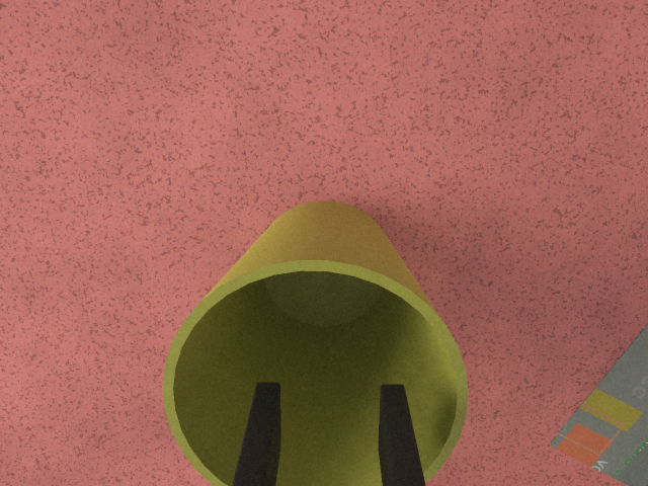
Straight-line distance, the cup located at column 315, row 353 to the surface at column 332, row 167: 3.0 inches.
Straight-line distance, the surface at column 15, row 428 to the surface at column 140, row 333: 3.4 inches.
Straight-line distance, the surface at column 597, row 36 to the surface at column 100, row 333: 9.5 inches.
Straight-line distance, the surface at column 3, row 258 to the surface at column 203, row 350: 5.1 inches.
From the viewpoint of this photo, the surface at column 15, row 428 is 11.6 inches away.
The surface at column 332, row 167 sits 9.7 inches from the camera.
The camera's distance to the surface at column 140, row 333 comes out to 10.8 inches.
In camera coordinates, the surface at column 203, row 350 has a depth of 7.5 inches.
